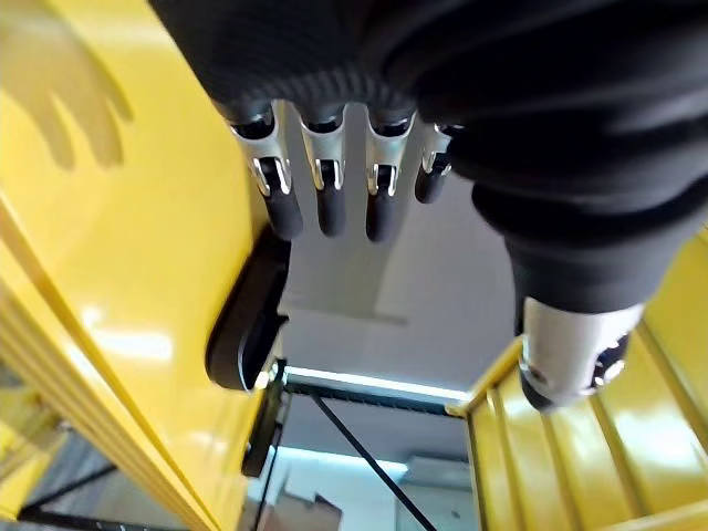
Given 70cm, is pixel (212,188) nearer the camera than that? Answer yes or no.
yes

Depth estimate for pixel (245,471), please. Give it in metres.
0.778m

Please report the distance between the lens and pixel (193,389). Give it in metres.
0.395m

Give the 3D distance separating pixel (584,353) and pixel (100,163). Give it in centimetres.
23.7cm

